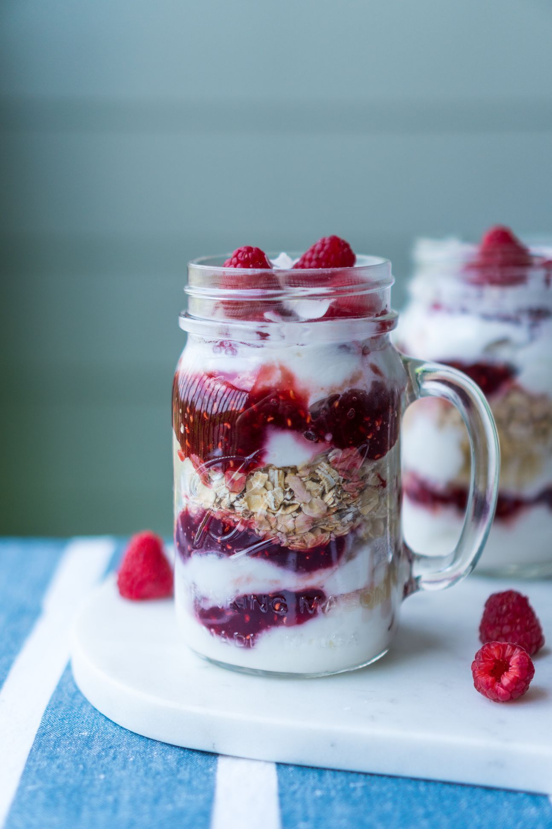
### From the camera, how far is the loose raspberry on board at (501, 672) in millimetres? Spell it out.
three hundred ninety millimetres

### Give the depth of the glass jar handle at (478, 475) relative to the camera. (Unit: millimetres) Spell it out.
four hundred twenty-four millimetres

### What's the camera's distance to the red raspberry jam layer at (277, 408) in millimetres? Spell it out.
three hundred eighty-three millimetres

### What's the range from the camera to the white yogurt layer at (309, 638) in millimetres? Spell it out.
three hundred ninety-seven millimetres

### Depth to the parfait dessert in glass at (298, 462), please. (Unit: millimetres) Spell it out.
three hundred eighty-three millimetres

